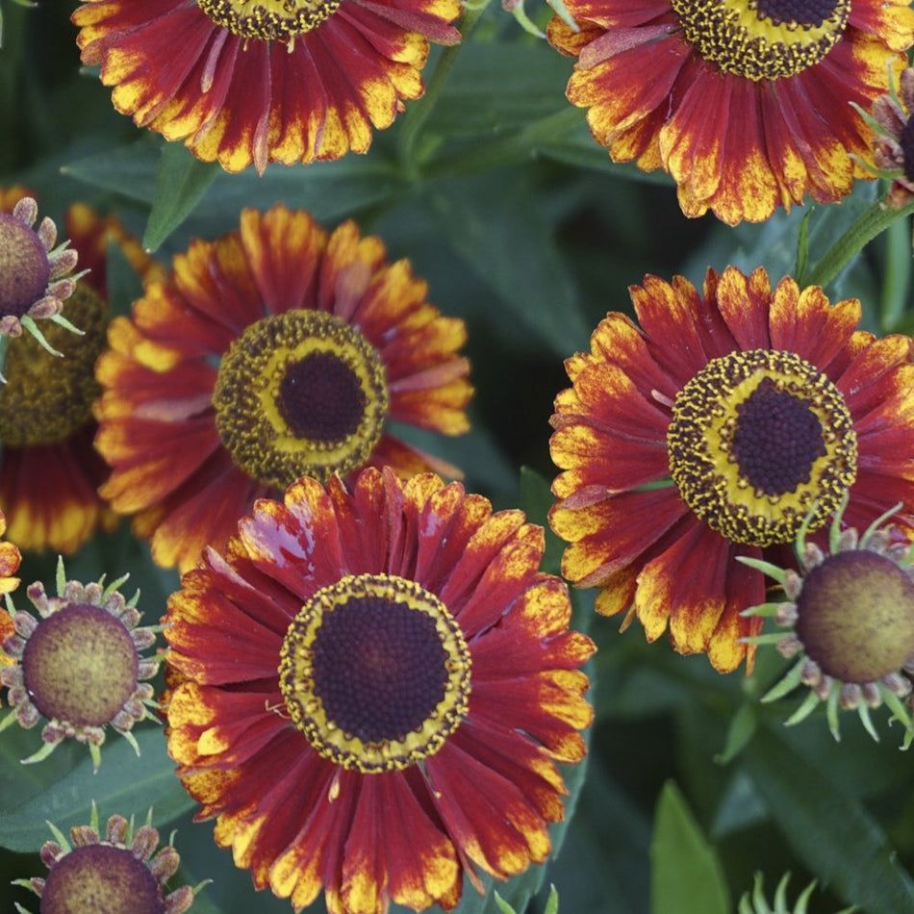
the yellow pollen ring @ <308, 686> breadth (centimeters): 2.2
the flower center disc @ <761, 445> width (centimeters): 2.2
width (the green stem @ <507, 145>) (centimeters): 0.3
